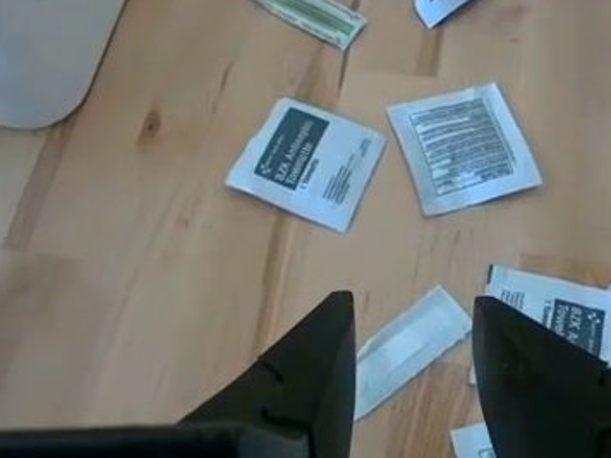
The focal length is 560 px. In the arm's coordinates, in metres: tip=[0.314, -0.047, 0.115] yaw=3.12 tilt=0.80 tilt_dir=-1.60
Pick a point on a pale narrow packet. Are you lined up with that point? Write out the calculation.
Pale narrow packet: pixel (405, 347)
Going straight down, the gripper lands at: (395, 398)
Gap right in the image ~ 0.005 m
Gap up in the image ~ 0.019 m
Image right, in the arm's axes = (cos(yaw), sin(yaw)) = (cos(3.12), sin(3.12)) = (-1.000, 0.022)
Image up, in the arm's axes = (-sin(yaw), cos(yaw)) = (-0.022, -1.000)
Move = gap right * image right + gap up * image up = 0.005 * (-1.000, 0.022) + 0.019 * (-0.022, -1.000) = (-0.005, -0.019) m
New position = tip + move = (0.314, -0.047) + (-0.005, -0.019) = (0.309, -0.066) m
Distance to move = sqrt((-0.005)**2 + (-0.019)**2) = 0.01965 m
Lined up (within 0.02 m)? 0.01965 < 0.02, so yes
